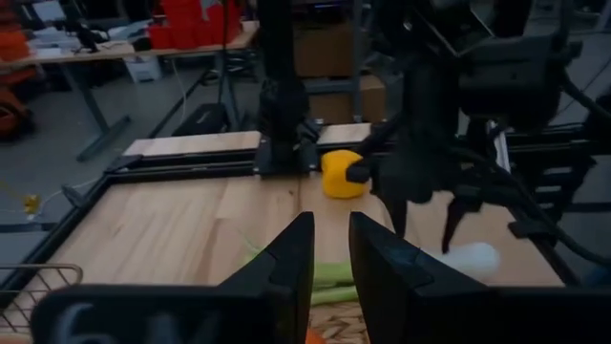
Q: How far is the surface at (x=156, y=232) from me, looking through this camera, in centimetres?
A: about 51 centimetres
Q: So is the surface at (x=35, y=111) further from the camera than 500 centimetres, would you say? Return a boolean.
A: false
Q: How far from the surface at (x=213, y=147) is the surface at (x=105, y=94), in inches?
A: about 150 inches
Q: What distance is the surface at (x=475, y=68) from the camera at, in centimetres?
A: about 26 centimetres
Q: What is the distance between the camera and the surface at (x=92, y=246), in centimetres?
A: about 50 centimetres
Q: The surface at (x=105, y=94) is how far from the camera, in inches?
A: about 145 inches
